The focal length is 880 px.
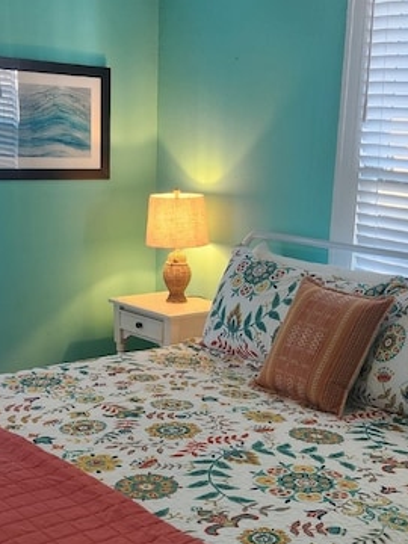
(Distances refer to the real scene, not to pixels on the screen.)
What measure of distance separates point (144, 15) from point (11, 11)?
26.3 inches

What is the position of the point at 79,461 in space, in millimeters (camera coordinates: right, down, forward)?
(-303, 461, 2114)

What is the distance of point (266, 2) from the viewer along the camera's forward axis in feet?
12.1

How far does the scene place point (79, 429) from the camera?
2.34 metres

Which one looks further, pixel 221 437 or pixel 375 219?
pixel 375 219

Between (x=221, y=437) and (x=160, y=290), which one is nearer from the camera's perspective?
(x=221, y=437)

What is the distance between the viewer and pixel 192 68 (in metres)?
4.06

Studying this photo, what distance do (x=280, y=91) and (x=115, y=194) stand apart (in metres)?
0.95

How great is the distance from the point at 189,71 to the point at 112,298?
1.06m

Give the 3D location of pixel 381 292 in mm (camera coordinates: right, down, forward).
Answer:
(567, 67, 2808)

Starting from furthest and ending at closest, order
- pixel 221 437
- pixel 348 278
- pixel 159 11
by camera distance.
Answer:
pixel 159 11, pixel 348 278, pixel 221 437

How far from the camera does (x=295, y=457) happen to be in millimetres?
2182

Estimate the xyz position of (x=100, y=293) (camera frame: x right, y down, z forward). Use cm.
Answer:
(-48, 11, 416)

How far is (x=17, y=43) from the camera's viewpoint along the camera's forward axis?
12.4 feet

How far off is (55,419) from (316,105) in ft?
5.66

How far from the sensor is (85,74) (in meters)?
3.97

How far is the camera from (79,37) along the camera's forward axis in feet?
13.0

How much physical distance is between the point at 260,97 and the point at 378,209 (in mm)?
791

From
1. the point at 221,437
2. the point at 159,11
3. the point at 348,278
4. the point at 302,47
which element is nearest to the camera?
the point at 221,437

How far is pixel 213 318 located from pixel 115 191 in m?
1.17

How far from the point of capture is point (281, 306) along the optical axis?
2.97m

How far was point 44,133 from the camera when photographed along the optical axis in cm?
387

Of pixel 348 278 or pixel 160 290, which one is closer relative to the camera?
pixel 348 278
